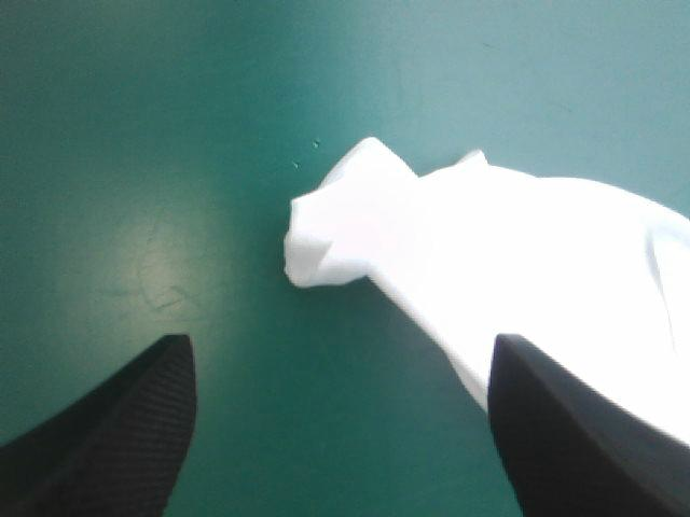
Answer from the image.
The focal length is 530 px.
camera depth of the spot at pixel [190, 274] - 26.3cm
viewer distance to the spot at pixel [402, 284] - 23.6cm
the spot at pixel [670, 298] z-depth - 24.0cm
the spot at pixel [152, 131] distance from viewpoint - 26.3cm
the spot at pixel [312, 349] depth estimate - 26.1cm
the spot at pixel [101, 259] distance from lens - 26.6cm
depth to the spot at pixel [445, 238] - 24.3cm
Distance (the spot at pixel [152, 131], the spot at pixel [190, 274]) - 7.2cm
